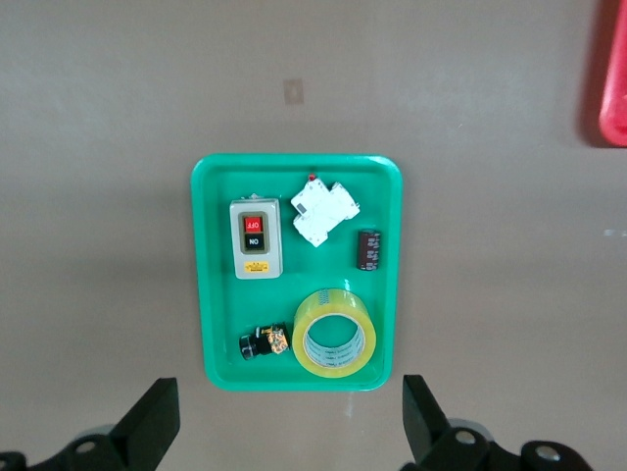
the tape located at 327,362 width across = 106 mm.
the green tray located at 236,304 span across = 260 mm.
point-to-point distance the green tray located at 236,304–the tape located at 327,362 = 150 mm.
